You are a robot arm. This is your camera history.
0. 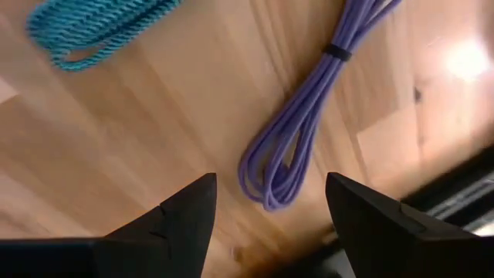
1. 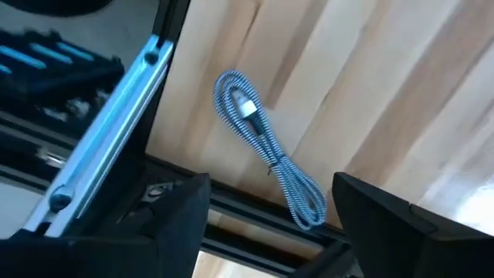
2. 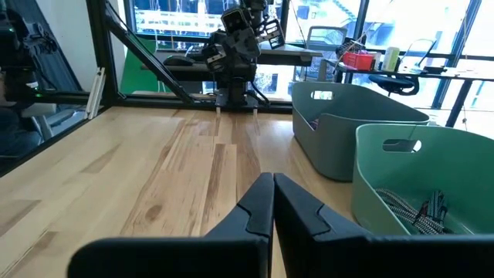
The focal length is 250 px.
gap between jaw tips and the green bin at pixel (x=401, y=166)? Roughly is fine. around 336 mm
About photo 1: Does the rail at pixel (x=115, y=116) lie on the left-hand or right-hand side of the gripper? left
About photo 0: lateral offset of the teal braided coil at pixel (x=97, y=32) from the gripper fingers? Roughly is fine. left: 69 mm
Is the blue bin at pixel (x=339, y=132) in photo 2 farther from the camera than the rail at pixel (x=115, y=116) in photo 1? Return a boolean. true
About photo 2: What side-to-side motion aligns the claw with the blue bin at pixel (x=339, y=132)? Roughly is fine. right: 121 mm
